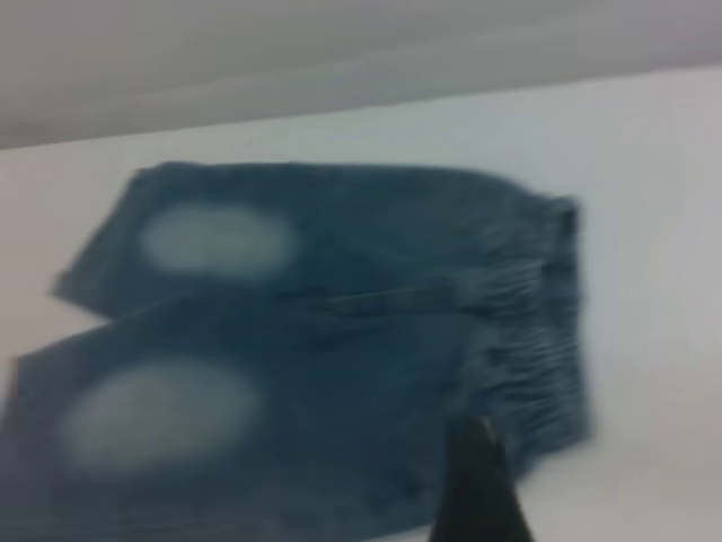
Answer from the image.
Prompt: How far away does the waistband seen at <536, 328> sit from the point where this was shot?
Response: 50.3 cm

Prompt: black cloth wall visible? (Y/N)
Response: N

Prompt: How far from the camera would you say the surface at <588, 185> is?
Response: 55.3 cm

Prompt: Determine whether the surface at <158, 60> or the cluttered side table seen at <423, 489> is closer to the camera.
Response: Not in frame

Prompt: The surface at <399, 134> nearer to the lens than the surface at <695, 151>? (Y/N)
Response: N

